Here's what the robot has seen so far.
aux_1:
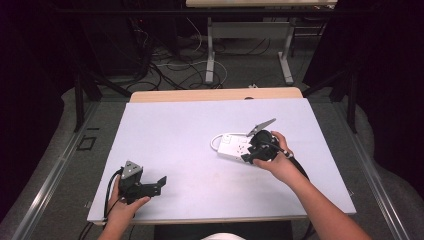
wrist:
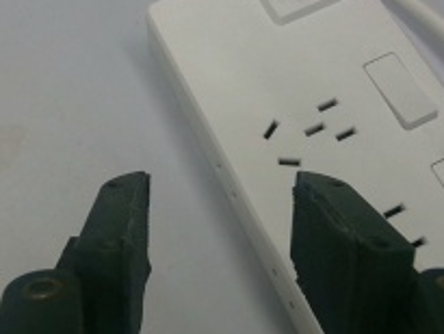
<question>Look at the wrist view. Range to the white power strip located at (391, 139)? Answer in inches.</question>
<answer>Its depth is about 6.8 in.</answer>
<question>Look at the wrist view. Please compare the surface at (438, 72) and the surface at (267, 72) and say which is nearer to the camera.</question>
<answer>Should be the surface at (267, 72).</answer>
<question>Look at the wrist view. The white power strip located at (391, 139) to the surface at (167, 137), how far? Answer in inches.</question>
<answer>Best guess: 3.4 in.</answer>
